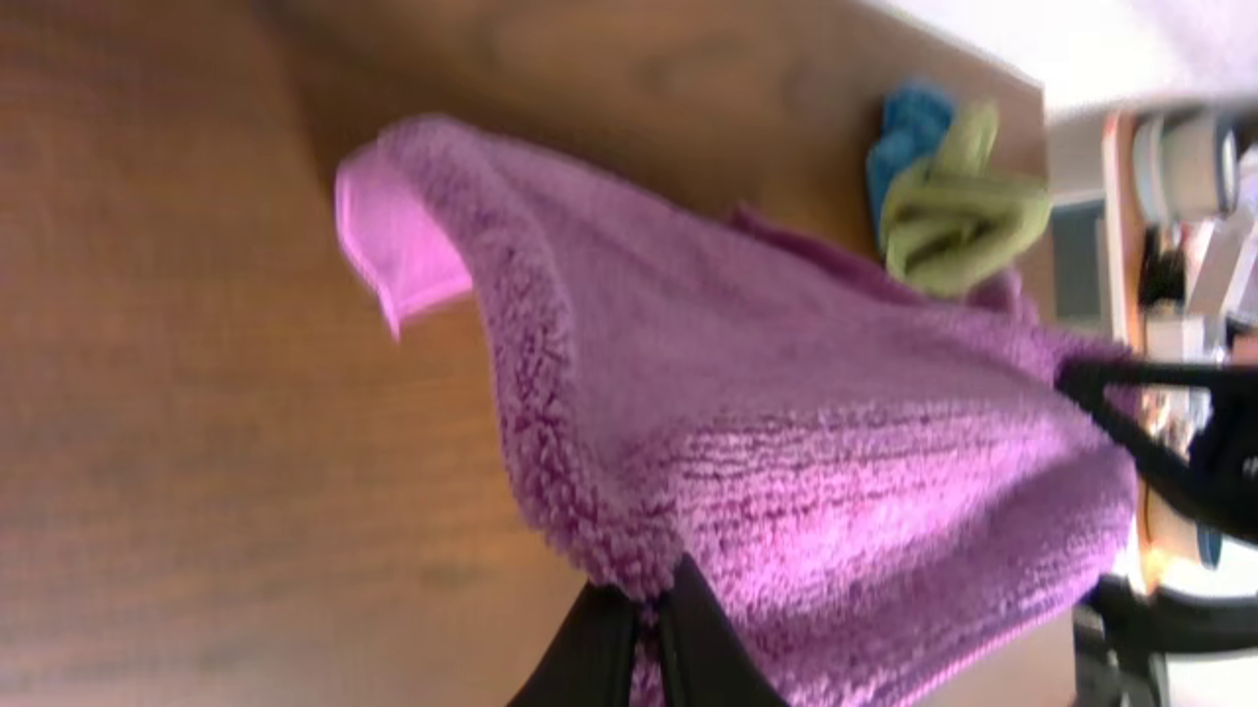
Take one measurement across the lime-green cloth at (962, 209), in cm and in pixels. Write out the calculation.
Real size ≈ 10.3 cm
Endpoints: (916, 163), (1013, 260)
Size in the image = √((1013 − 916)² + (260 − 163)²) = 137 px
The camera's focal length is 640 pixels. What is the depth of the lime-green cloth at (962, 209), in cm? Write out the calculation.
Depth = focal length × real size / size in the image = 640 × 10.3 / 137 = 48.1 cm
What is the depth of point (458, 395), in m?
0.287
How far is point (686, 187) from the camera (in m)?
0.384
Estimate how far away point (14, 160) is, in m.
0.193
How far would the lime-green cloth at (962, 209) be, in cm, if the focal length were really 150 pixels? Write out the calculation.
Depth = focal length × real size / size in the image = 150 × 10.3 / 137 = 11.3 cm
